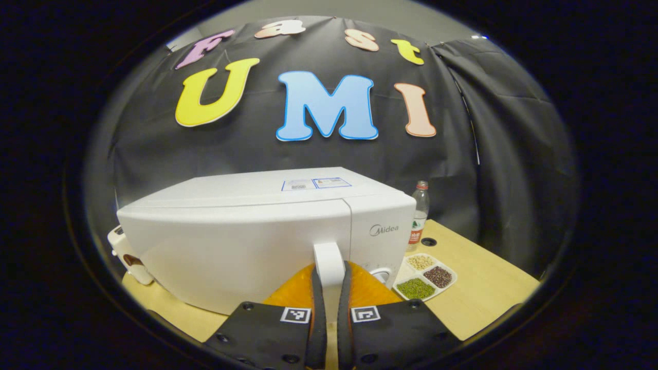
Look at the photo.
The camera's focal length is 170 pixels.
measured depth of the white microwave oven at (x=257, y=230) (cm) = 12
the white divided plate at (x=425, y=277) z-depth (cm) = 29
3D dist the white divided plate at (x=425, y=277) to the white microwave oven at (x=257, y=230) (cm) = 39
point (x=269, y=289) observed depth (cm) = 14
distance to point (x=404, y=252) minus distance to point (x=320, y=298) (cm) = 9
